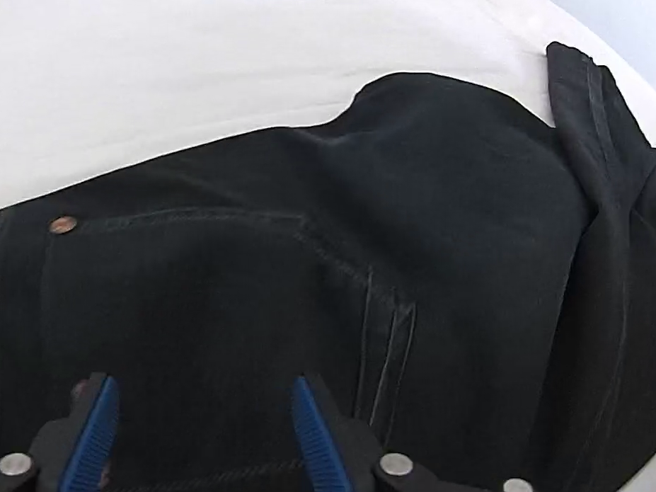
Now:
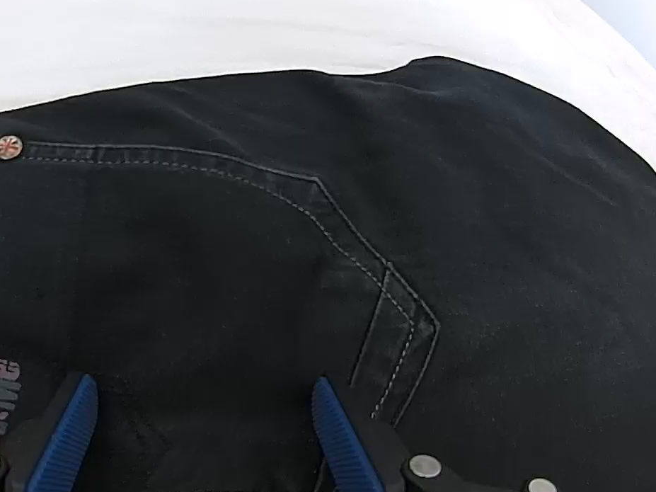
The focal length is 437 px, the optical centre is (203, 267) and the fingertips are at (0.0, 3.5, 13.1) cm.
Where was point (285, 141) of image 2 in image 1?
[273, 189]
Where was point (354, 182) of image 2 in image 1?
[332, 213]
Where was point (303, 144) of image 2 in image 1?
[287, 189]
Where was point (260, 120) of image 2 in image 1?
[250, 176]
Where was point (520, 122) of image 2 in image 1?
[464, 125]
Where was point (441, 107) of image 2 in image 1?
[395, 133]
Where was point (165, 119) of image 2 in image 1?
[179, 185]
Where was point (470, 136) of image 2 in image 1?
[420, 150]
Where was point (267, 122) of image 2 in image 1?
[256, 176]
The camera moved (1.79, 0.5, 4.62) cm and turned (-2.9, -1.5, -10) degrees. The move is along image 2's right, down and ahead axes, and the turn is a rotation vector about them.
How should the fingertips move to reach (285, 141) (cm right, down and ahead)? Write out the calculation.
Same point in image 1: (273, 189)
Lens distortion: small
Corrected for the turn = (273, 189) rotated by (2.9, 1.5, 10) degrees = (300, 180)
Disparity in y = 180 − 141 = 39 px
Pixels from centre = 180 − 267 = -87 px
Depth = (focal length × move down − pixels from centre × move ahead) ÷ disparity = (437 × 0.5 − (-87) × 4.62) ÷ 39 = (218.5 − (-401.94)) ÷ 39 = 620.44 ÷ 39 = 15.9 cm
Right of the camera ≈ 3.1 cm
Down from the camera ≈ -4.8 cm
From the fingertips = (right, down, depth) − fingertips = (3.1, -4.8, 15.9) − (0.0, 3.5, 13.1) = (3.1, -8.3, 2.8) cm
Is that point where the fingertips would close? no
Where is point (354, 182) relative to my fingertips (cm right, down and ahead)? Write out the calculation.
Same point in image 1: (332, 213)
Lens distortion: small
Corrected for the turn = (332, 213) rotated by (2.9, 1.5, 10) degrees = (355, 215)
Disparity in y = 215 − 182 = 33 px
Pixels from centre = 215 − 267 = -52 px
Depth = (focal length × move down − pixels from centre × move ahead) ÷ disparity = (437 × 0.5 − (-52) × 4.62) ÷ 33 = (218.5 − (-240.24)) ÷ 33 = 458.74 ÷ 33 = 13.9 cm
Right of the camera ≈ 5.1 cm
Down from the camera ≈ -2.8 cm
From the fingertips = (right, down, depth) − fingertips = (5.1, -2.8, 13.9) − (0.0, 3.5, 13.1) = (5.1, -6.3, 0.8) cm
Is that point where the fingertips would close? no
